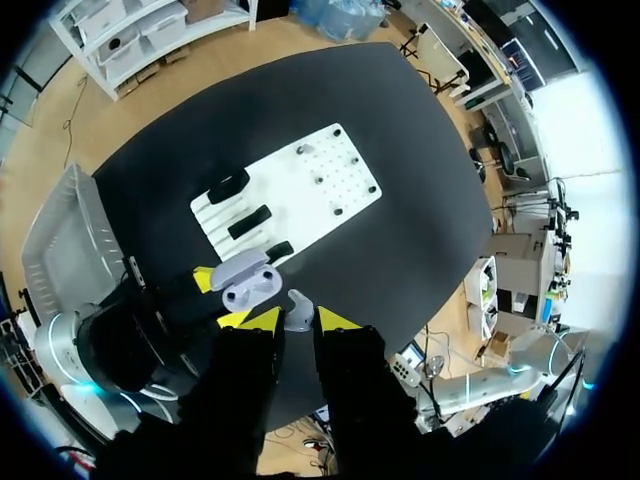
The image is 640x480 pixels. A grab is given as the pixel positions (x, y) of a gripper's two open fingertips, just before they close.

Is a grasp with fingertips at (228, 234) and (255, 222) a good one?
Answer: No

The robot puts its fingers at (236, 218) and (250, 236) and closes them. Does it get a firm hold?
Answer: Yes

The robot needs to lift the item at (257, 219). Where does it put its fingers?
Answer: [[242, 211], [257, 234]]

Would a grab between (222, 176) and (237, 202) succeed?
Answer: Yes

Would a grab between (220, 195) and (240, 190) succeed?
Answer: No

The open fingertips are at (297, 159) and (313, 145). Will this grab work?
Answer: Yes

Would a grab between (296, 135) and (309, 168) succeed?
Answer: Yes

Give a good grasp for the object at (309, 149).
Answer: [[300, 161], [306, 141]]

